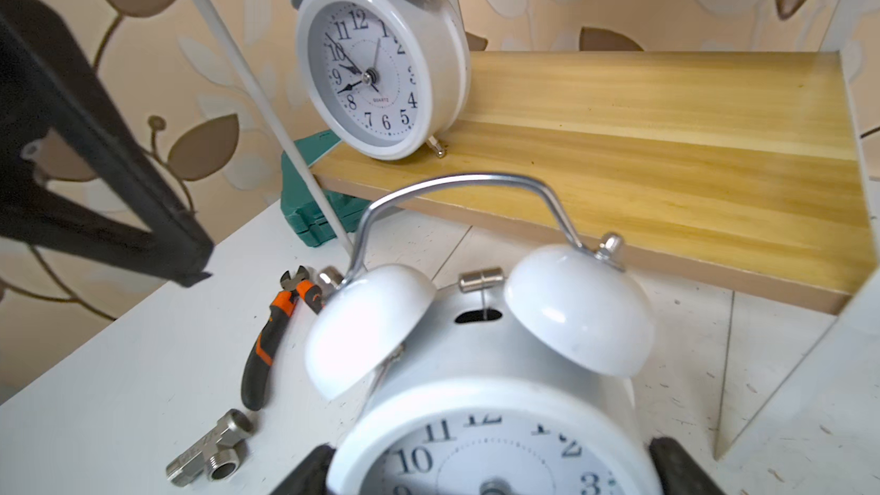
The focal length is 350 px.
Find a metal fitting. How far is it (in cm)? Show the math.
Pixel: (213, 457)
Edges: (200, 439), (231, 474)
Size in the image = √((231 − 200)² + (474 − 439)²) = 47 px
Physical size ≈ 3.6 cm
Distance = focal length × physical size / size in the image = 350 × 3.6 / 47 = 26.8 cm
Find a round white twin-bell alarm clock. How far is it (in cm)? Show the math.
Pixel: (382, 47)
Edges: (297, 56), (469, 56)
Size in the image = 469 − 297 = 172 px
Physical size ≈ 9.1 cm
Distance = focal length × physical size / size in the image = 350 × 9.1 / 172 = 18.5 cm
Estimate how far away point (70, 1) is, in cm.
36.7
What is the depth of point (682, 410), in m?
0.256
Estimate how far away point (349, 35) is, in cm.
17.7
